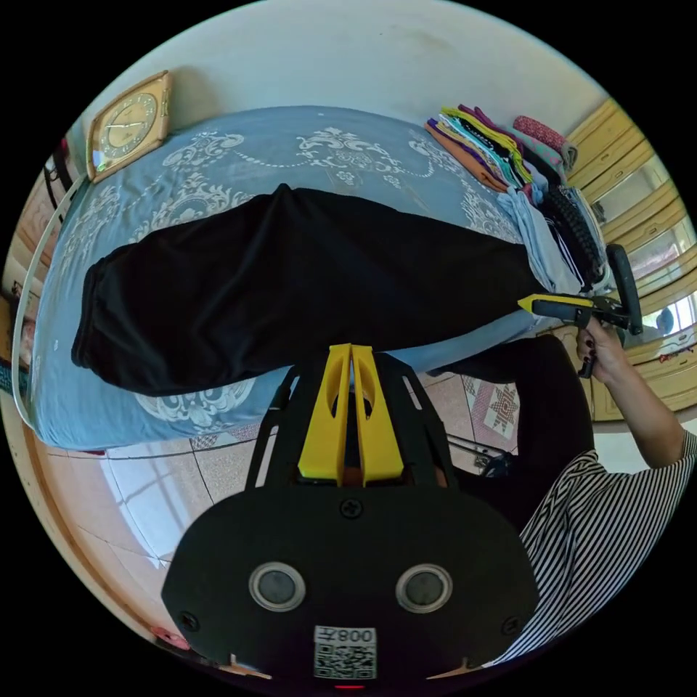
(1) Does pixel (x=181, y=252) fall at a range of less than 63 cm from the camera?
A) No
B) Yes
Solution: B
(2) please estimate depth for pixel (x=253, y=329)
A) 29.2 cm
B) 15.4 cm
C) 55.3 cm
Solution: A
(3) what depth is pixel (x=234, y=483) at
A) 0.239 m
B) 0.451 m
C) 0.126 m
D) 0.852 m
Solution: D
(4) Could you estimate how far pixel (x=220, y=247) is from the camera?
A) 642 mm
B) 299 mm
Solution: B
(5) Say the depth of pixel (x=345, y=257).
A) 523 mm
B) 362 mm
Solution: B
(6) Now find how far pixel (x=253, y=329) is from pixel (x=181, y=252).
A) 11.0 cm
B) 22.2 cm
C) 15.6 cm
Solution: B
